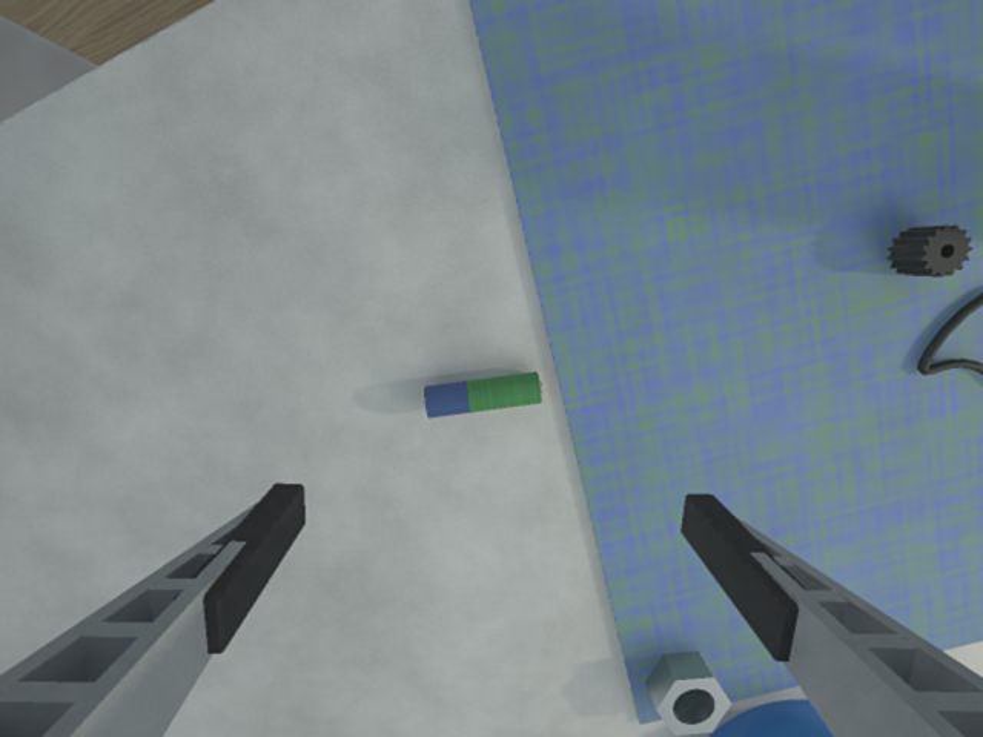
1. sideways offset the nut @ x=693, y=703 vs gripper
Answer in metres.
right by 0.105 m
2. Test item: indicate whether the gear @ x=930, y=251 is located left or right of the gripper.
right
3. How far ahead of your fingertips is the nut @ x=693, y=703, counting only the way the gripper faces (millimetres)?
109 mm
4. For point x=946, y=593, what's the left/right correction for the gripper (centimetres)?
right by 23.4 cm
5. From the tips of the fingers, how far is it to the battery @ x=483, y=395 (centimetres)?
10.4 cm
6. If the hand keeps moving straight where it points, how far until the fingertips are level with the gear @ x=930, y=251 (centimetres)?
10.0 cm
